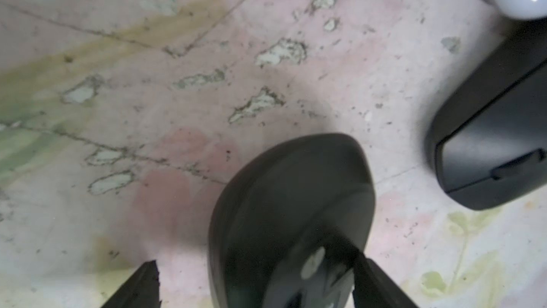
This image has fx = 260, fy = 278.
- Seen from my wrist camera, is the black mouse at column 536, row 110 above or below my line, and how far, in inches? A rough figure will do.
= 2 up
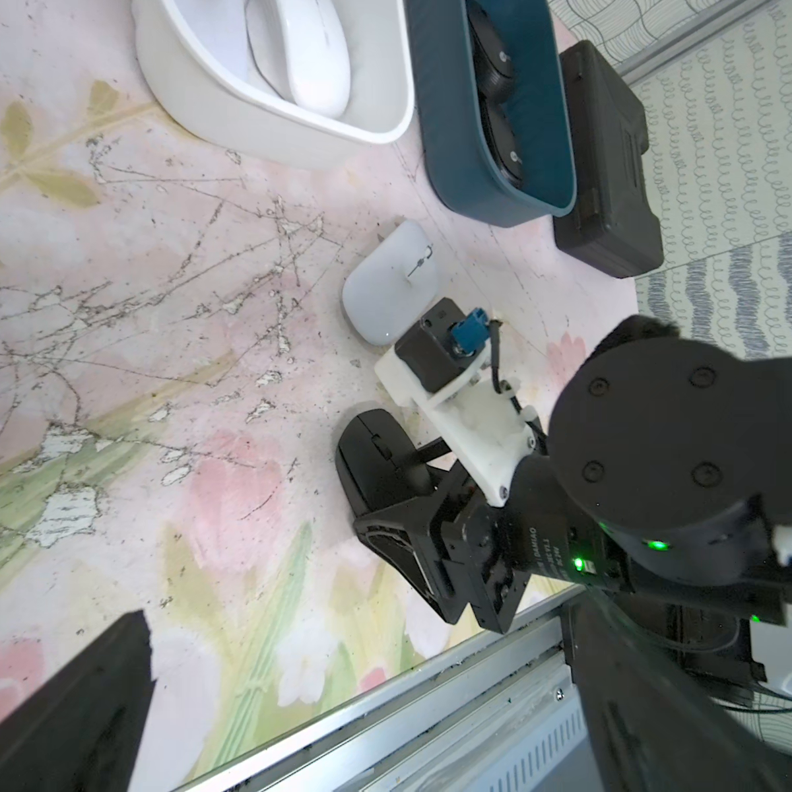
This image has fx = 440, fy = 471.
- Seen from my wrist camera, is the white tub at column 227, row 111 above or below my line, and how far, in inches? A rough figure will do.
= 4 up
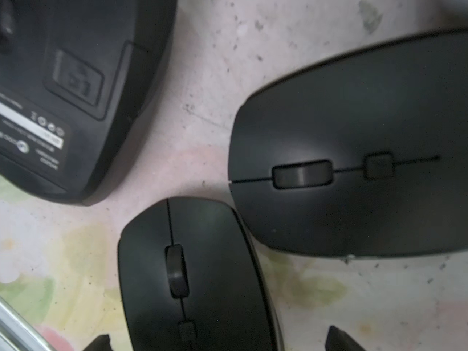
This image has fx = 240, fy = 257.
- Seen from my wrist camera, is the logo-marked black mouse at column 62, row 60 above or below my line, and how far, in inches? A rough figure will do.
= 4 up
